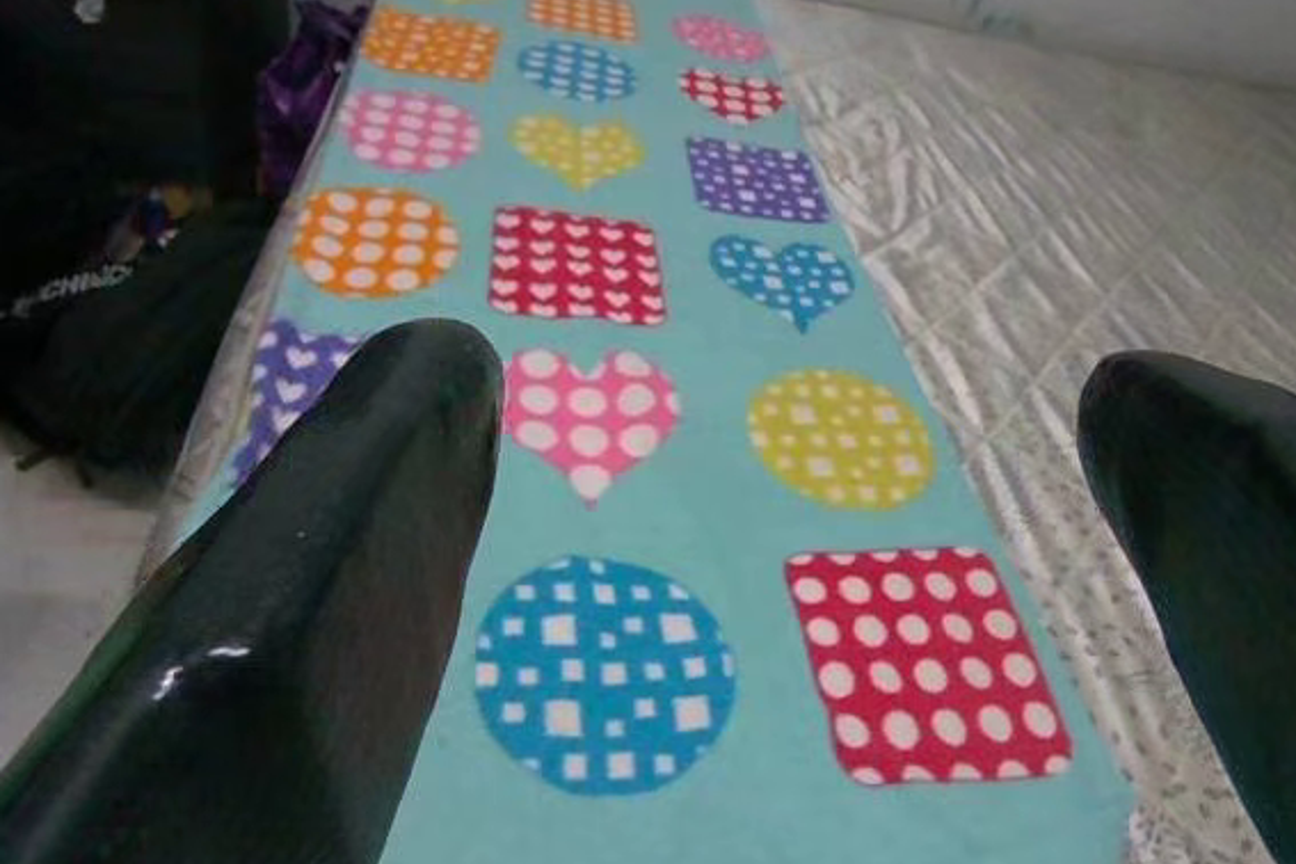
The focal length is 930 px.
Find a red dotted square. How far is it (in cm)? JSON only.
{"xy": [926, 673], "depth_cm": 51.3}
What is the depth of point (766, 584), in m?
0.539
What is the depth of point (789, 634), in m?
0.515
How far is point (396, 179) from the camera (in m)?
0.766
